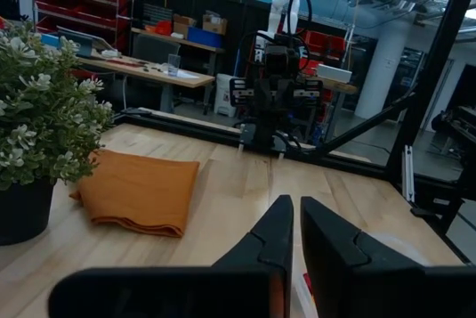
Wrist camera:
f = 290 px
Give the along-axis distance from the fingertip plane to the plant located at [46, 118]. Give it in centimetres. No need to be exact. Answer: about 15 centimetres
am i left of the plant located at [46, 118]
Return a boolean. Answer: false
